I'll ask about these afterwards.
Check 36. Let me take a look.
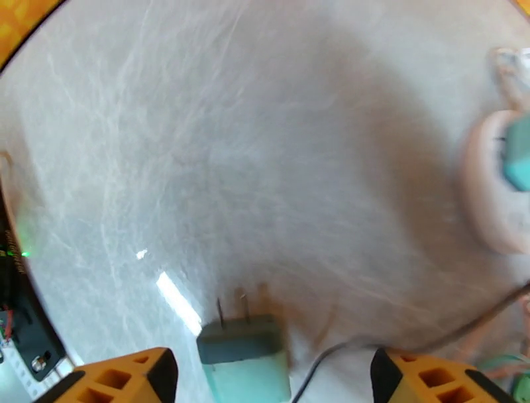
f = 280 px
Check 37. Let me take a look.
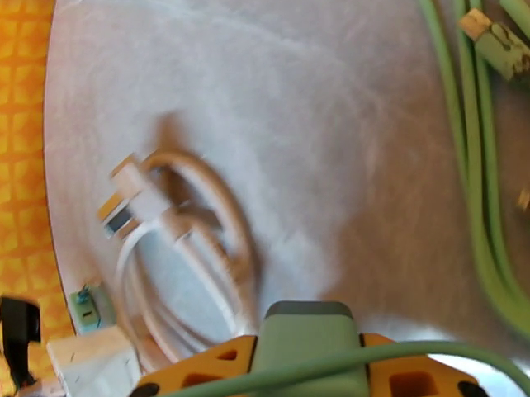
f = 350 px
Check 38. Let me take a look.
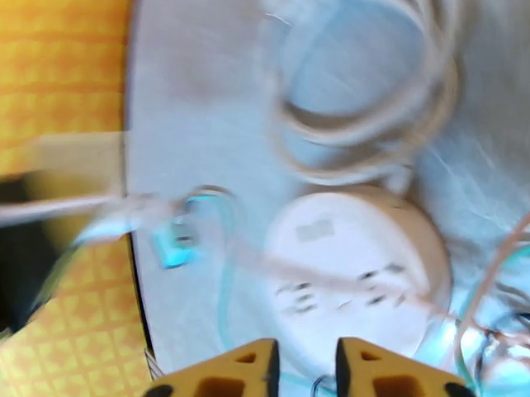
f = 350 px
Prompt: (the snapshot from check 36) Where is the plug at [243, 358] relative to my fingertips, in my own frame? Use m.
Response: Left 0.018m, then down 0.037m, then forward 0.023m.

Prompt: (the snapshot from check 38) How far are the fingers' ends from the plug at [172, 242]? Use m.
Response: Approx. 0.239m.

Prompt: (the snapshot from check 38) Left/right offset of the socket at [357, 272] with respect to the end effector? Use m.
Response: Right 0.021m.

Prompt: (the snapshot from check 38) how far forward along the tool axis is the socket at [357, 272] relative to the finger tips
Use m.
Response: Approx. 0.057m.

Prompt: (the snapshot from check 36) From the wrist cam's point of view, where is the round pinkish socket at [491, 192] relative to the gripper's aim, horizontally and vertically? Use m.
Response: Right 0.123m, then up 0.041m.

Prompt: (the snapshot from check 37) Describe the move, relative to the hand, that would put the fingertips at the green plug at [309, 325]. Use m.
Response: Left 0.002m, then up 0.012m, then back 0.004m.

